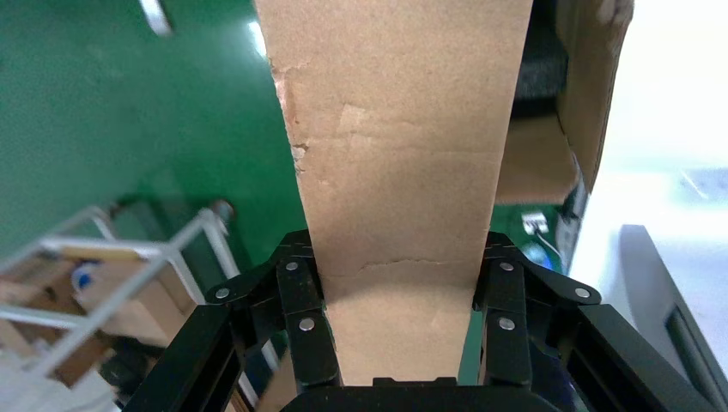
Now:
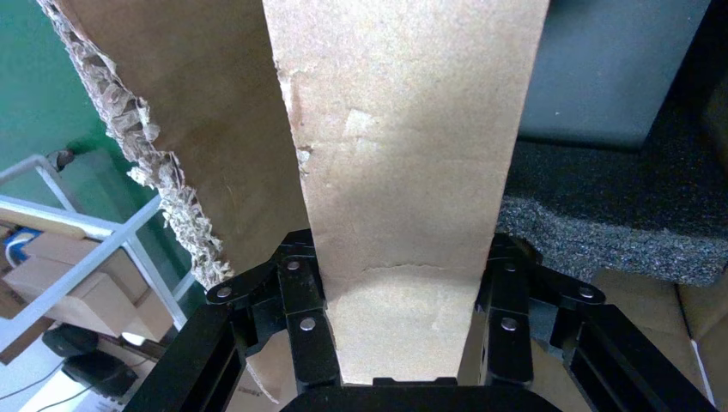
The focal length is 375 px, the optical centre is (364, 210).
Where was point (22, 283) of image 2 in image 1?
[90, 298]
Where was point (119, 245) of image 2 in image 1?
[165, 260]
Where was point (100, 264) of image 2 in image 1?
[151, 274]
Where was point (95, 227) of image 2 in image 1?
[145, 247]
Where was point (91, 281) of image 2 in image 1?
[145, 287]
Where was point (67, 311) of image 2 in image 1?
[125, 318]
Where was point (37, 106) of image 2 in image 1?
[93, 169]
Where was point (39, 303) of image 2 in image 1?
[107, 304]
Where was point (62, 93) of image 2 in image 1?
[113, 153]
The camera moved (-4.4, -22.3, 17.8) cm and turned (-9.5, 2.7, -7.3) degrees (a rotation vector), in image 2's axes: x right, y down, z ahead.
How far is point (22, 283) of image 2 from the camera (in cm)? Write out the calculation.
In image 1: (90, 298)
Lens distortion: small
With the camera's turn undone = (90, 298) rotated by (9.5, -2.7, 7.3) degrees = (62, 199)
Disparity in y = 199 − 283 = -84 px
Pixels from centre = 199 − 210 = -11 px
Depth = (focal length × move down − pixels from centre × move ahead) ÷ disparity = (375 × (-22.3) − (-11) × 17.8) ÷ (-84) = (-8362.5 − (-195.8)) ÷ (-84) = -8166.7 ÷ (-84) = 97.2 cm
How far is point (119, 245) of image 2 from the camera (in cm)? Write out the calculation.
In image 1: (165, 260)
Lens distortion: small
With the camera's turn undone = (165, 260) rotated by (9.5, -2.7, 7.3) degrees = (141, 171)
Disparity in y = 171 − 245 = -74 px
Pixels from centre = 171 − 210 = -39 px
Depth = (focal length × move down − pixels from centre × move ahead) ÷ disparity = (375 × (-22.3) − (-39) × 17.8) ÷ (-74) = (-8362.5 − (-694.2)) ÷ (-74) = -7668.3 ÷ (-74) = 103.6 cm
